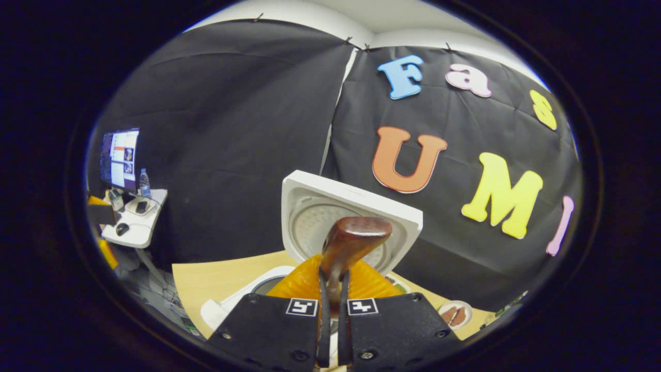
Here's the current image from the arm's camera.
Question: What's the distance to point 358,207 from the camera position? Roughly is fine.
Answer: 19 centimetres.

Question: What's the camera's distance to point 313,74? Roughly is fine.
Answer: 69 centimetres.

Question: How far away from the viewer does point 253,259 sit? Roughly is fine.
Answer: 46 centimetres.

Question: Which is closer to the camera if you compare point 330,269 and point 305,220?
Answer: Point 330,269.

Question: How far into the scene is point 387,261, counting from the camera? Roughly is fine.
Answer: 21 centimetres.

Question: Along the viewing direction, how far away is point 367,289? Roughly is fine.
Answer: 8 centimetres.

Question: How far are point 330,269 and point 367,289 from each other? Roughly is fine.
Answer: 3 centimetres.

